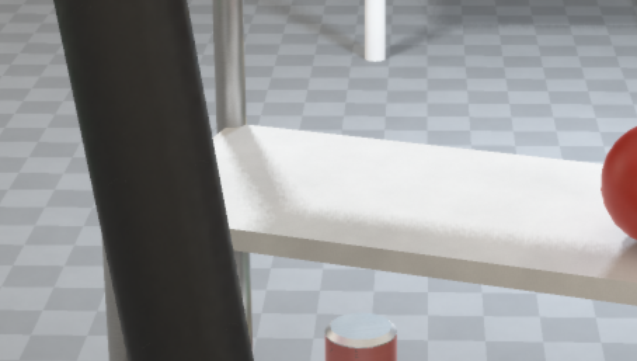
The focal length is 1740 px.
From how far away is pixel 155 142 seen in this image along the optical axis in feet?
2.367

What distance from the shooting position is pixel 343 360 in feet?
4.150

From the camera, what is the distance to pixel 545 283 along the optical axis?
83.9 centimetres

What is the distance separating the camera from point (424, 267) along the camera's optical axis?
0.859 m

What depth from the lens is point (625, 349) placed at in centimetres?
153.7

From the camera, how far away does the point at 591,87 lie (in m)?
2.228

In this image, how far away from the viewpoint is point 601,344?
1.545 meters

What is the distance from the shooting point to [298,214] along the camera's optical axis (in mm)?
908

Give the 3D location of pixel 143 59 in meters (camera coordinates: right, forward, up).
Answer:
(-0.072, 0.711, 0.049)

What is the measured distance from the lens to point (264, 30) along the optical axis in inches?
98.23
